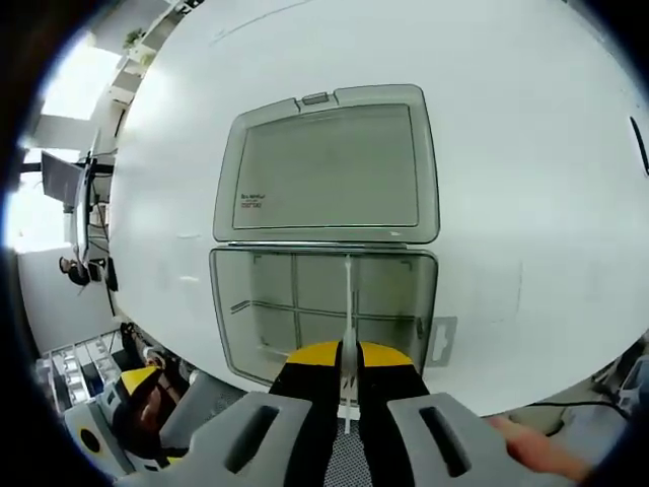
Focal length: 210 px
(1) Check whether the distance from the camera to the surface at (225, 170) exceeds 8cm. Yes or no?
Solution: Yes.
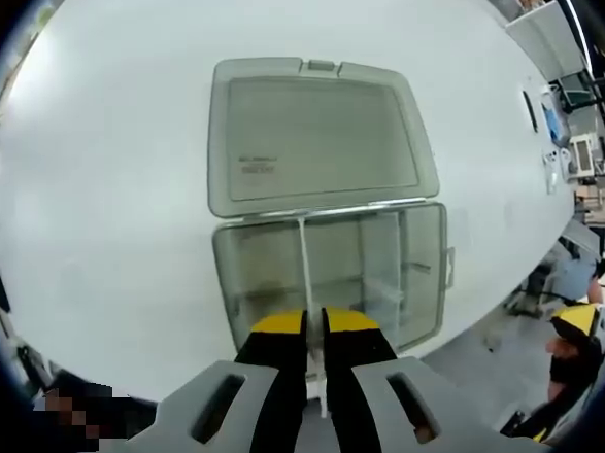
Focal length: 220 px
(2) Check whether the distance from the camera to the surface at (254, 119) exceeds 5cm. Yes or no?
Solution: Yes.
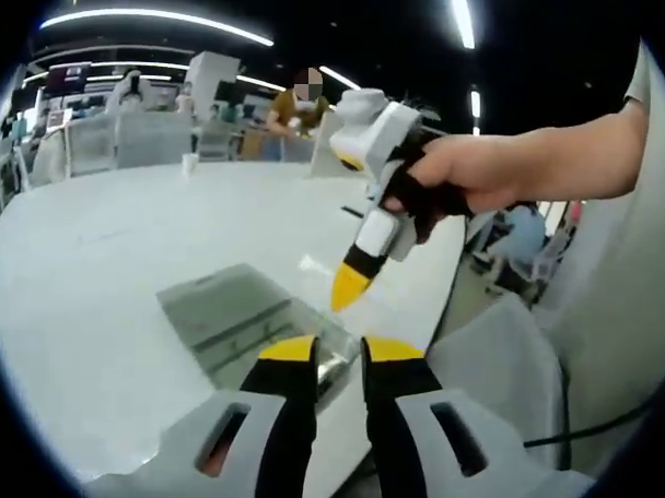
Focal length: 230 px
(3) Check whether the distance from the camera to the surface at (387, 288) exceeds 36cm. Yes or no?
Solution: Yes.
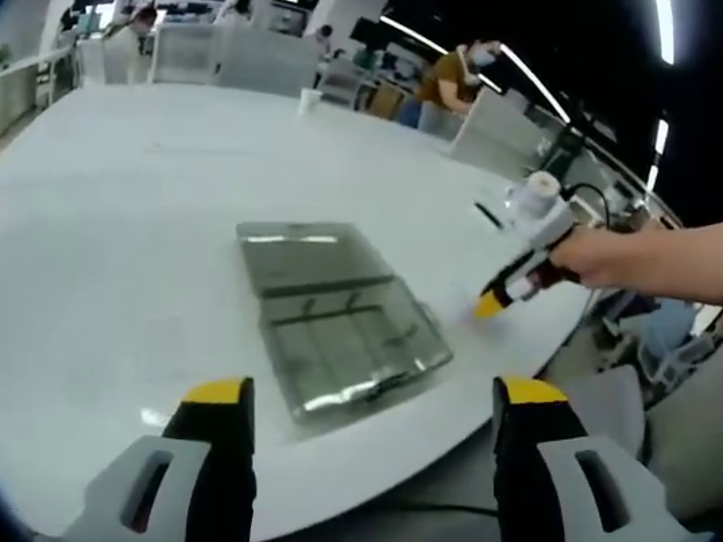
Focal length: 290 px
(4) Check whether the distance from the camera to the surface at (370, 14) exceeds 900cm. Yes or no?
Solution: No.
